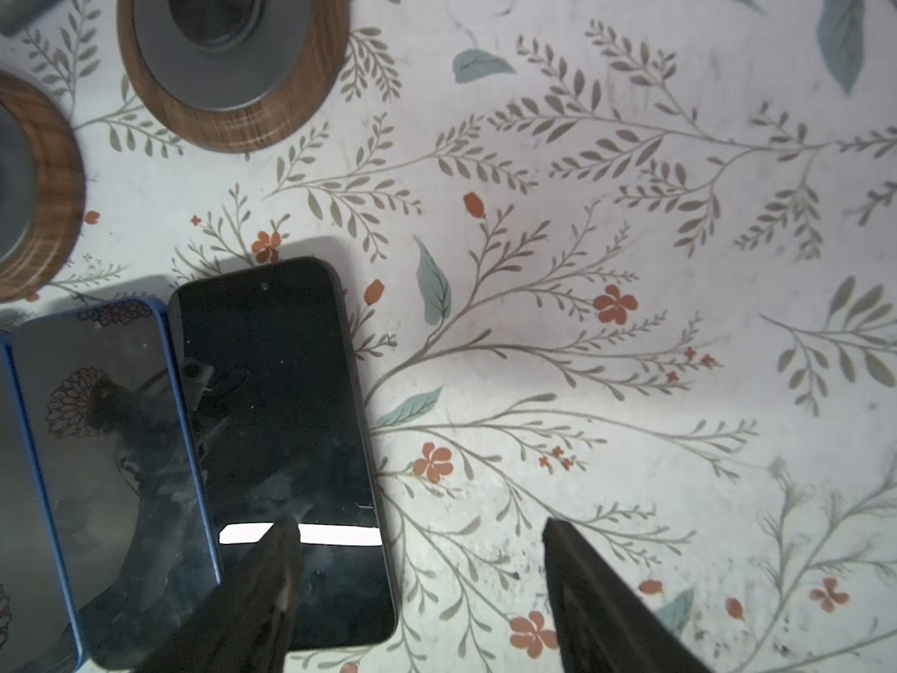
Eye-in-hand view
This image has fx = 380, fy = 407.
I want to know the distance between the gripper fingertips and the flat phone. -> 7.7 cm
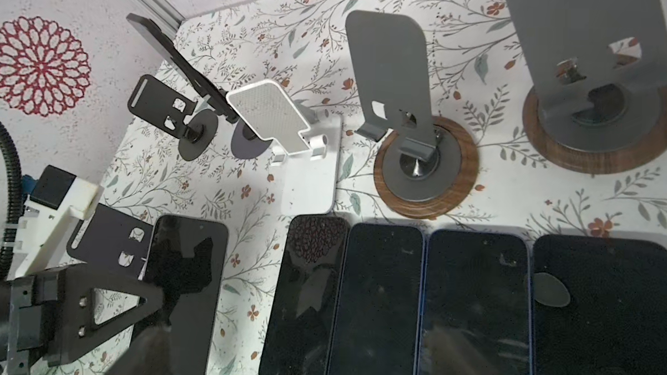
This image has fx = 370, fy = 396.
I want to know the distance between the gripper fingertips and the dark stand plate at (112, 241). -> 39.4 cm
